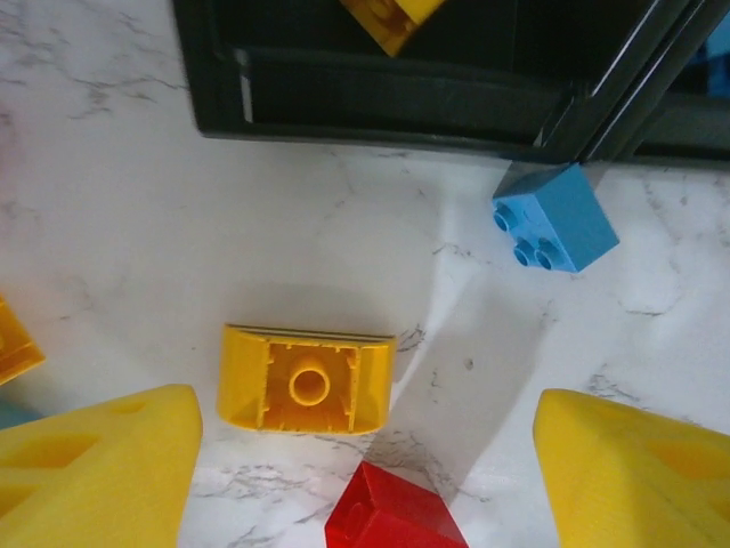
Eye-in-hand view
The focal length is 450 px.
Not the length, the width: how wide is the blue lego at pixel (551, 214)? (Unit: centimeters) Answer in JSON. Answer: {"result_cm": 3.3}
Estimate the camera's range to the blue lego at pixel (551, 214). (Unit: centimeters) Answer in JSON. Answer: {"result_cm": 14.5}
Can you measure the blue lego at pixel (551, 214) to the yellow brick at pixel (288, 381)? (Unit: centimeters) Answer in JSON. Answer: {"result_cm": 10.3}
